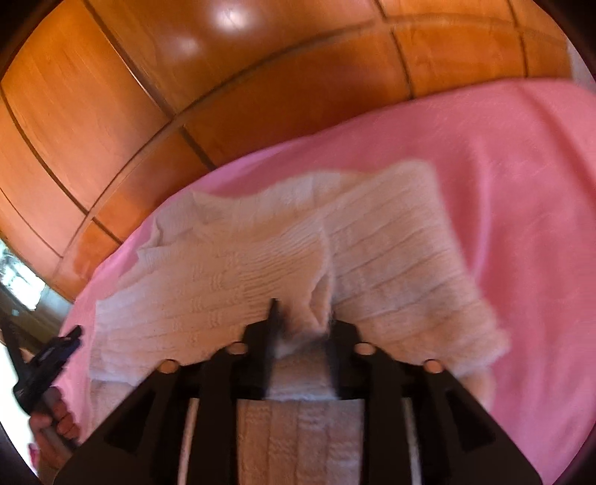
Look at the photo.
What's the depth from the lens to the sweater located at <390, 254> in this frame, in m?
0.134 m.
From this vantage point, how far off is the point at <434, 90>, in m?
0.300 m.
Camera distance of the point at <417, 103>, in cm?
26.4 cm.
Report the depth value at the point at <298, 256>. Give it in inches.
6.2 in.
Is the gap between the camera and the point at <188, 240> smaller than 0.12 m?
No.
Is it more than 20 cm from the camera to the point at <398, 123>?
Yes.
